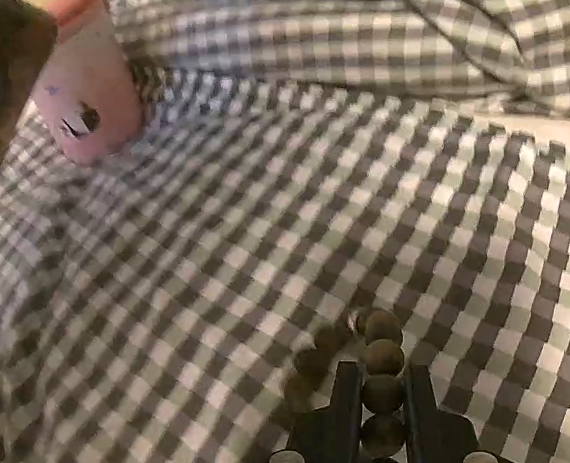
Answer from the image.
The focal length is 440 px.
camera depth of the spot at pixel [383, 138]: 244 mm
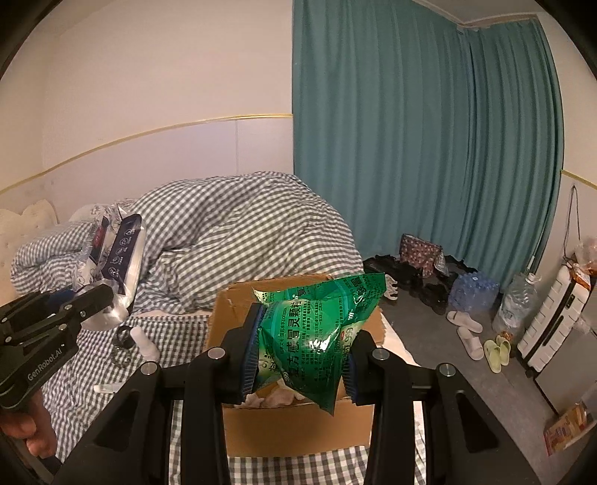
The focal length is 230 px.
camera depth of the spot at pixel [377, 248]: 1834 mm
